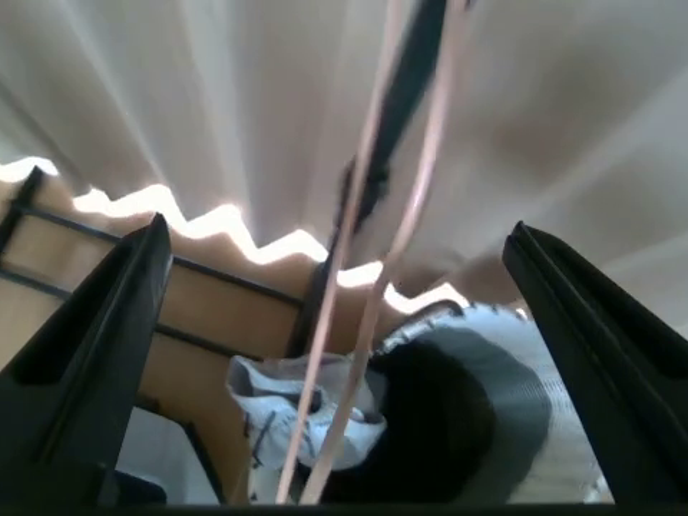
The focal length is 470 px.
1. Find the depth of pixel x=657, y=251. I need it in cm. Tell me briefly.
Depth: 62.9 cm.
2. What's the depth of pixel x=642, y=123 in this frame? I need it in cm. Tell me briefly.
Depth: 44.0 cm.
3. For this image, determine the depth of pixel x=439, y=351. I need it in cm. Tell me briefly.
About 98.1 cm.
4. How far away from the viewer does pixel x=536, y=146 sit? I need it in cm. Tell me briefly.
50.6 cm from the camera.
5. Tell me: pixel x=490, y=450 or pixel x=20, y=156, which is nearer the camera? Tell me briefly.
That would be pixel x=490, y=450.
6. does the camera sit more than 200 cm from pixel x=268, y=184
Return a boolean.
false
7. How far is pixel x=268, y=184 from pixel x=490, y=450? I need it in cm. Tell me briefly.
Around 65.1 cm, point to point.
